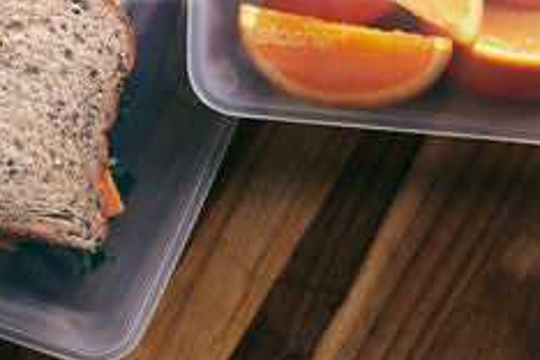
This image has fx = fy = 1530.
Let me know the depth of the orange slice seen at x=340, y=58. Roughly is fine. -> 56 centimeters
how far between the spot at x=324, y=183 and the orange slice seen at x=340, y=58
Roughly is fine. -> 7 centimeters
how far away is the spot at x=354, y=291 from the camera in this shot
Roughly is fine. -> 61 centimeters
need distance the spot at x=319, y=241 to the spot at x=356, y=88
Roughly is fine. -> 8 centimeters
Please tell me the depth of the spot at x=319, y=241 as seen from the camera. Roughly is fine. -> 61 centimeters
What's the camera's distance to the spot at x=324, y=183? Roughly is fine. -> 61 centimeters
